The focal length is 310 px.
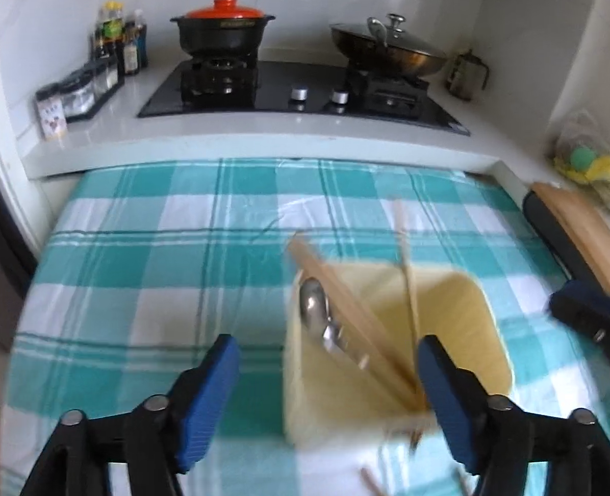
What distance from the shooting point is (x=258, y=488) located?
0.217m

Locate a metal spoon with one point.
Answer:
(316, 308)

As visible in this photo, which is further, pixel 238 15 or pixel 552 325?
pixel 238 15

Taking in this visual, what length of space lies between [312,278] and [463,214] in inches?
16.51

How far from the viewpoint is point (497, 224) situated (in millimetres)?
524

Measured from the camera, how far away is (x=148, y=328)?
1.024 feet

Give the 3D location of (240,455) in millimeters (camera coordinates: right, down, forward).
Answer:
(-62, 187, 237)

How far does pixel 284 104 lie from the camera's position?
0.614 meters

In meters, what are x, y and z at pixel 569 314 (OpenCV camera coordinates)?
(0.140, 0.034, 0.120)

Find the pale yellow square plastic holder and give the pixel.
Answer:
[395, 354]

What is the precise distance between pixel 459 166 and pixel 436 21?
2.250 ft

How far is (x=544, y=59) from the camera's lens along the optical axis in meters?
0.588

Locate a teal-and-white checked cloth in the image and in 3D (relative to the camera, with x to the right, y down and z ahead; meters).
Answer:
[150,247], at (-0.208, -0.002, 0.388)

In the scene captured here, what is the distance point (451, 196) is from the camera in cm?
55.9

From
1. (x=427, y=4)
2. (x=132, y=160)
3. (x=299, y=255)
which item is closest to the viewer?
(x=299, y=255)

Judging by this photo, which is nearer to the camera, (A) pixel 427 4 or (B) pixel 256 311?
(B) pixel 256 311

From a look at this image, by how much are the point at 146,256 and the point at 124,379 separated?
167 mm

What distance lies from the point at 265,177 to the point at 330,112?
0.219 m

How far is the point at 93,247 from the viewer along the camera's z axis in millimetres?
375

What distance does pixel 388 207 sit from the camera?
50.5 centimetres
